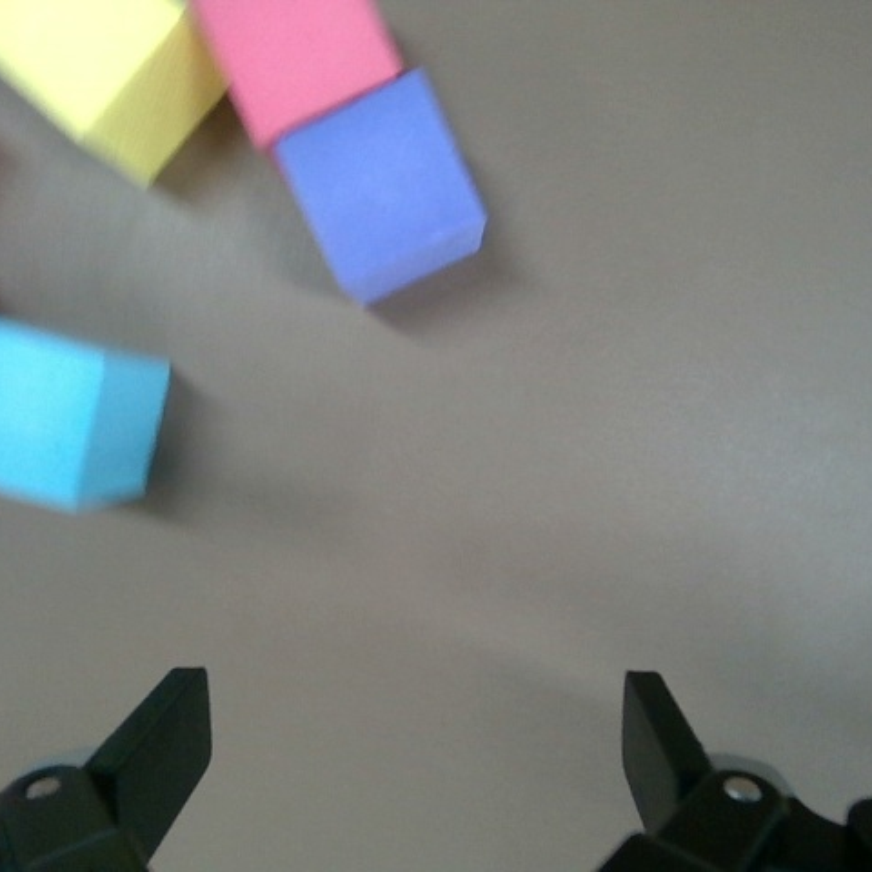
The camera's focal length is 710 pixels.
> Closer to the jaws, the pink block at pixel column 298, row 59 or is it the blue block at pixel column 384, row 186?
the blue block
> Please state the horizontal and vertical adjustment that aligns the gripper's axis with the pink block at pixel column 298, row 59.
left by 1.9 inches, then up by 7.6 inches
